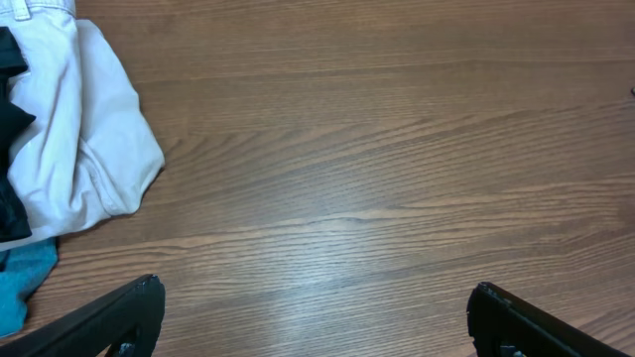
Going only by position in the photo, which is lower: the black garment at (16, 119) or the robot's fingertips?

The robot's fingertips.

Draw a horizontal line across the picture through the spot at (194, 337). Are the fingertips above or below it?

Above.

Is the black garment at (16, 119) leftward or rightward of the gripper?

Left.

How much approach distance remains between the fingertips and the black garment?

18.5 centimeters.

